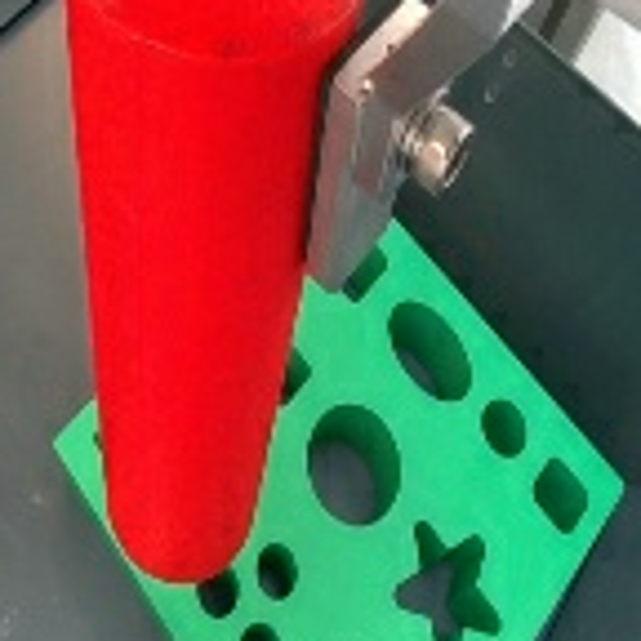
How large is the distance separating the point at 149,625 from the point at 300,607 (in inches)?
3.72

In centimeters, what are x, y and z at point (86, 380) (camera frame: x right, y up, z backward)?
(-15.1, -3.0, -43.5)

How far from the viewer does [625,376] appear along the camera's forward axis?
1.481 feet

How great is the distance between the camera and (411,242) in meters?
0.45

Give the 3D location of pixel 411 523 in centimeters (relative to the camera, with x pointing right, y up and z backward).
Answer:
(4.8, -8.3, -39.5)

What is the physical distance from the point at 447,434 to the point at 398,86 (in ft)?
1.06

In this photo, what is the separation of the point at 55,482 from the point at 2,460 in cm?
3.5

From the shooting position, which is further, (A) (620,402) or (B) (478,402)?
(A) (620,402)

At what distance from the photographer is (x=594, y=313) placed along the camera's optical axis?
1.467 feet

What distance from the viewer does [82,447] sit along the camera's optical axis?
0.37 m

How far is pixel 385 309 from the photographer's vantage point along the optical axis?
1.426 ft

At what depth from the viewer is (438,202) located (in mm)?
478

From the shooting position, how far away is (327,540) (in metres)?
0.38

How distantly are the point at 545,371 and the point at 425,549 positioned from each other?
13.5 centimetres

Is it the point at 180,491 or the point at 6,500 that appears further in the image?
the point at 6,500

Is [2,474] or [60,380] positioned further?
[60,380]

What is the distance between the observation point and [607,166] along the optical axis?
0.40 meters
